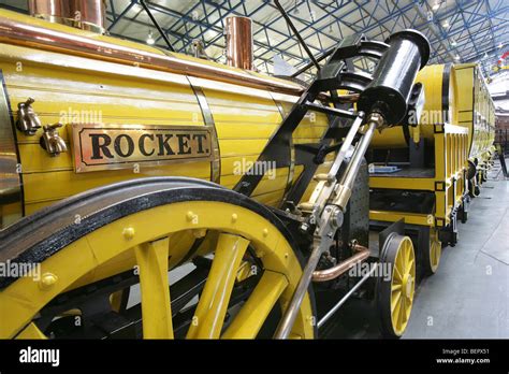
(1) In terms of distance from the camera, does the black cylinder exceed pixel column 160, row 312?
Solution: Yes.
(2) Please report the distance between the lens and the copper pipe near column 342, row 265. (Unit: m)
Solution: Looks like 2.13 meters.
(3) Give me the range from the camera to the locomotive nameplate. (Unit: m)
Solution: It's 1.47 meters away.
(4) Who's closer to the camera, pixel column 193, row 111 or the spoked wheel near column 396, row 285?
Solution: It looks like pixel column 193, row 111 is nearer.
